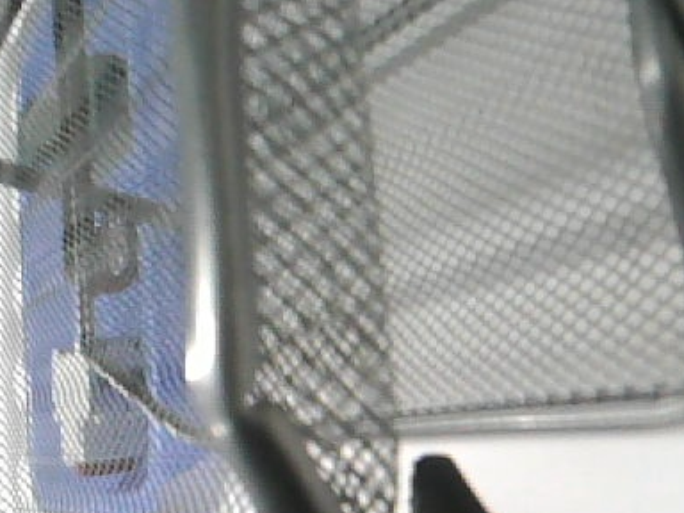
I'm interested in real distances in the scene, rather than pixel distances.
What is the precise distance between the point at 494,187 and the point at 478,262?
2.1 centimetres

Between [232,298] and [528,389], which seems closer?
[232,298]

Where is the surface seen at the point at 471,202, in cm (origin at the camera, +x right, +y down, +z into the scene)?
(3.4, -1.4, 23.3)

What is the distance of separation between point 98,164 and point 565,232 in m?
0.145

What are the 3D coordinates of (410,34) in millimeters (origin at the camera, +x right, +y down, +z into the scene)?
(20, -63, 252)

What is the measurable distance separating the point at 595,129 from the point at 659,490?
0.080 metres

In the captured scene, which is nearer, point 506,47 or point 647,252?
point 647,252

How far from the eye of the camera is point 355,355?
0.085m

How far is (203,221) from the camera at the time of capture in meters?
0.063

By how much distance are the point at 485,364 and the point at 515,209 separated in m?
0.043

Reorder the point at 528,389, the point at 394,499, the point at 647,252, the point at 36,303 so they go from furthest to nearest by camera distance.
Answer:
1. the point at 36,303
2. the point at 528,389
3. the point at 647,252
4. the point at 394,499

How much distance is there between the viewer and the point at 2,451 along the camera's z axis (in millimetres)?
289

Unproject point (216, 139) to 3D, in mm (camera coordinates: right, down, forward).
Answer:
(-9, -8, 63)

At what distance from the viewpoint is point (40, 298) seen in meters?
0.290

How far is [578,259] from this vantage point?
0.204 meters

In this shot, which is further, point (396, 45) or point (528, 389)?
point (396, 45)

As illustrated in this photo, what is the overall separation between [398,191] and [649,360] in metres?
0.098

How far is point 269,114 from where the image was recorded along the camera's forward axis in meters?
0.077

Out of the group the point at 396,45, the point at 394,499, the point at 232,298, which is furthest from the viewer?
the point at 396,45

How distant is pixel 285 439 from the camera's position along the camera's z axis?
6.7 centimetres

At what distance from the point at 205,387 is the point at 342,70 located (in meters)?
0.040

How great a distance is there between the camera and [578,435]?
205mm

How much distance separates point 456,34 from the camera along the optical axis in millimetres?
236
